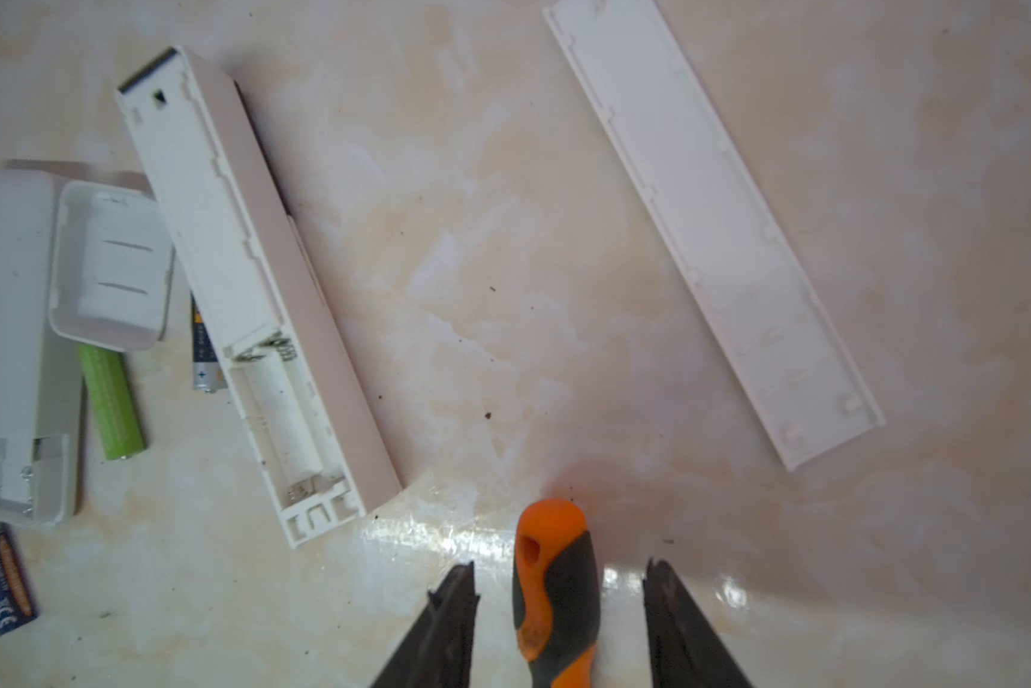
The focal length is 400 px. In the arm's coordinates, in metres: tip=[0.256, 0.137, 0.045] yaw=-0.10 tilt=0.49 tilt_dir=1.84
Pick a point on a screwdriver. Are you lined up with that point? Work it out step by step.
Screwdriver: at (556, 573)
Where the gripper would land: (561, 557)
Error right in the image ~ -0.002 m
Error up in the image ~ -0.004 m
Image right, in the arm's axes = (cos(yaw), sin(yaw)) = (cos(-0.10), sin(-0.10)) = (0.995, -0.100)
Image up, in the arm's axes = (-sin(yaw), cos(yaw)) = (0.100, 0.995)
Move = error right * image right + error up * image up = -0.002 * (0.995, -0.100) + (-0.004) * (0.100, 0.995) = (-0.002, -0.004) m
New position = tip + move = (0.256, 0.137) + (-0.002, -0.004) = (0.254, 0.133) m
Length of the move = sqrt((-0.002)**2 + (-0.004)**2) = 0.004 m
Lined up (within 0.02 m)? 0.004 < 0.02, so yes
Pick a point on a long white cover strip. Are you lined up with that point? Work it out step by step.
Long white cover strip: at (796, 370)
Where the gripper would land: (561, 557)
Error right in the image ~ 0.066 m
Error up in the image ~ 0.047 m
Image right, in the arm's axes = (cos(yaw), sin(yaw)) = (cos(-0.10), sin(-0.10)) = (0.995, -0.100)
Image up, in the arm's axes = (-sin(yaw), cos(yaw)) = (0.100, 0.995)
Move = error right * image right + error up * image up = 0.066 * (0.995, -0.100) + 0.047 * (0.100, 0.995) = (0.070, 0.040) m
New position = tip + move = (0.256, 0.137) + (0.070, 0.040) = (0.326, 0.177) m
Length of the move = sqrt(0.070**2 + 0.040**2) = 0.081 m
Lined up (within 0.02 m)? 0.081 >= 0.02, so no
